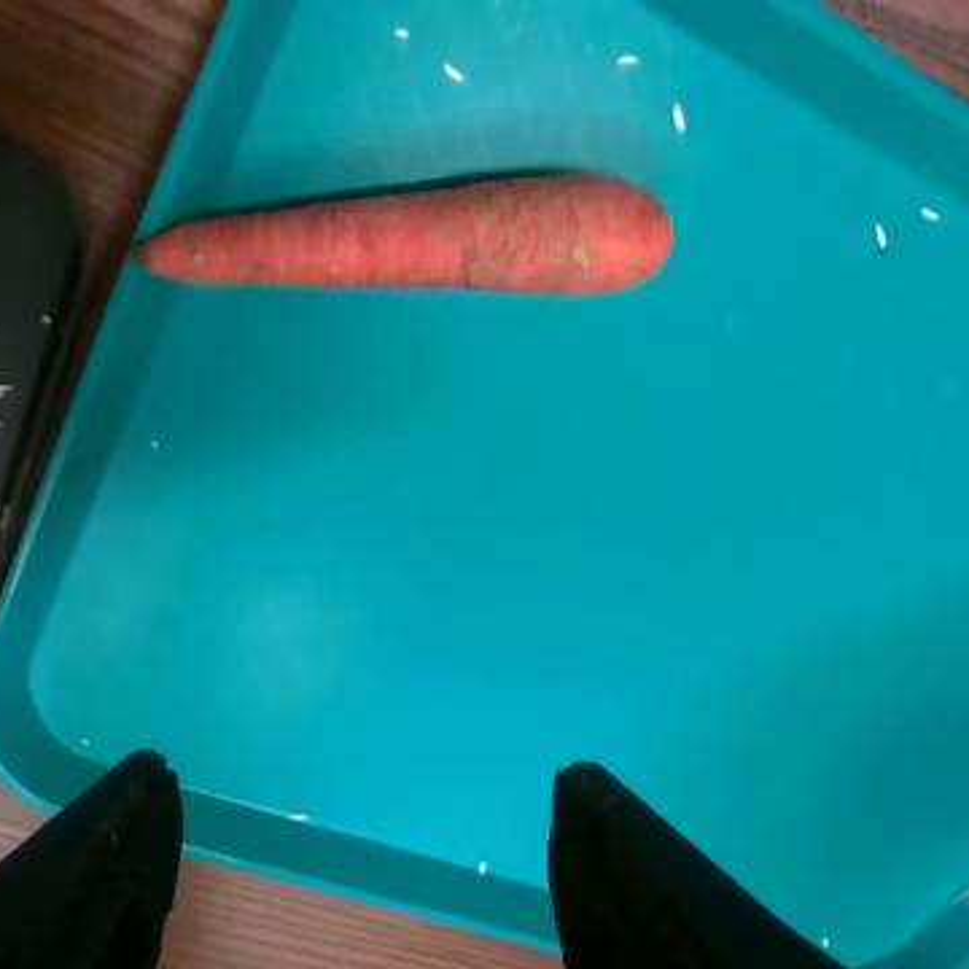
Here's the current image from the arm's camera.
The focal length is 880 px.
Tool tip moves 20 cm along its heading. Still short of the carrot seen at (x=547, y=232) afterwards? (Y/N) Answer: N
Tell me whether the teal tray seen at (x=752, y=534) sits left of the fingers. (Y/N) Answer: N
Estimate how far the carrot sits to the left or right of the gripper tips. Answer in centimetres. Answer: 4.2 to the right
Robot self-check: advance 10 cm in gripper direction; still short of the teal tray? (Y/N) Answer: Y
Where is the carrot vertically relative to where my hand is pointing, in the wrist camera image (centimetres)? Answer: 3.6 up
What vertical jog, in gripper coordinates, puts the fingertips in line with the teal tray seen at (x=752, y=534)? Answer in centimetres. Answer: 6.4 down
